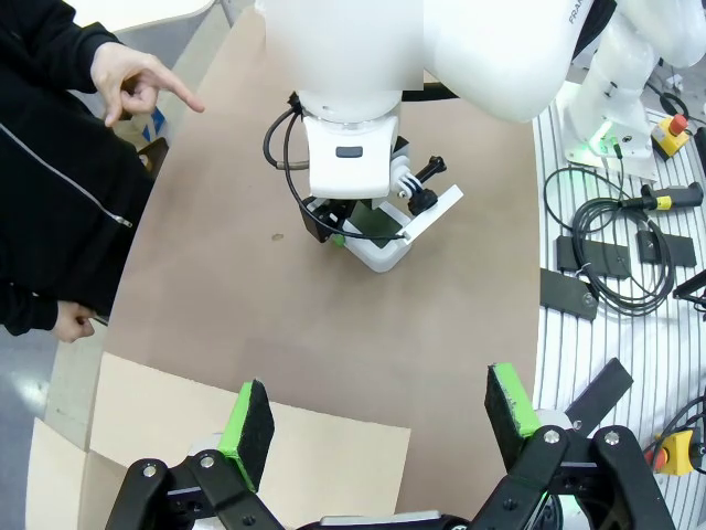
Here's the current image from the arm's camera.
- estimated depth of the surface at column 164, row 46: 198.2 cm
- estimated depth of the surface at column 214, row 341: 49.9 cm
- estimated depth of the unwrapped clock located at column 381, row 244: 47.6 cm
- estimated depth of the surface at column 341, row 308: 49.9 cm
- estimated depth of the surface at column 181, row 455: 34.7 cm
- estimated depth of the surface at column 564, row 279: 61.0 cm
